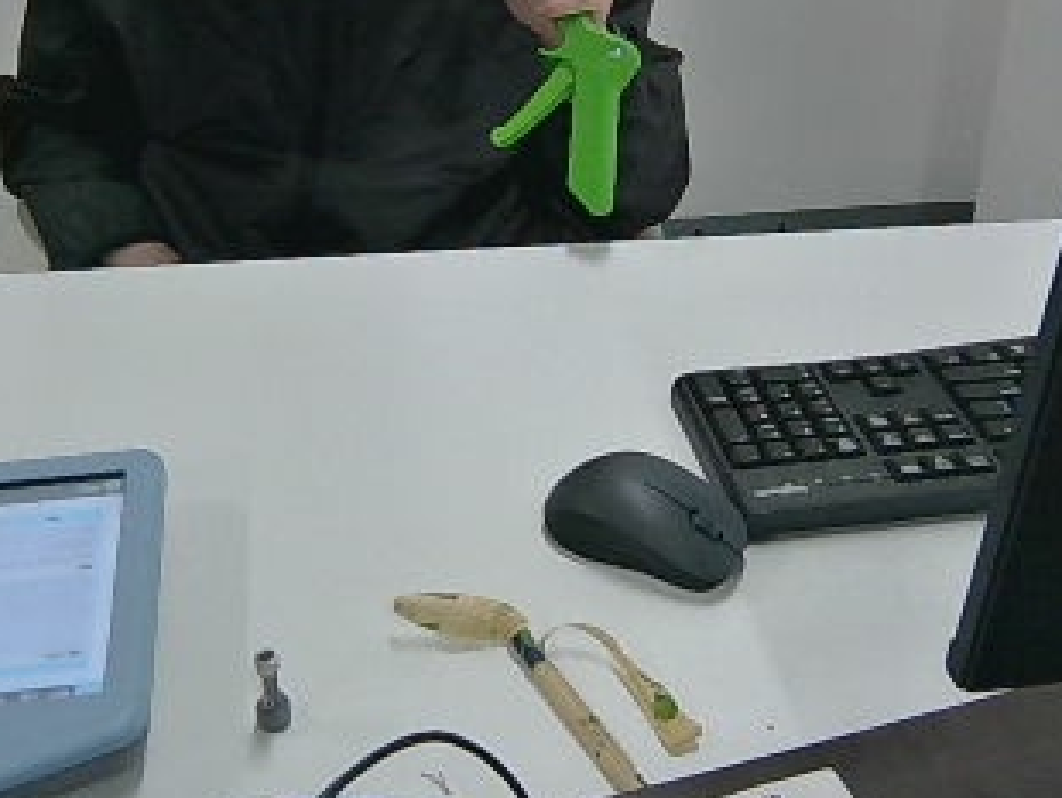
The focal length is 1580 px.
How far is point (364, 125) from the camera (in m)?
1.322
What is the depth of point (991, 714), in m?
0.631
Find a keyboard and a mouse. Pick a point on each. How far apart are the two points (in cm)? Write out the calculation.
Keyboard: at (882, 436), depth: about 87.9 cm
Mouse: at (632, 508), depth: about 80.6 cm
Offset across the image: about 14.8 cm
Depth offset = 87.9 - 80.6 = 7.3 cm
Total distance = sqrt(offset across the image^2 + depth offset^2) = sqrt(14.8^2 + 7.3^2) = 16.5 cm
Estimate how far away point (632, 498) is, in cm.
80.9
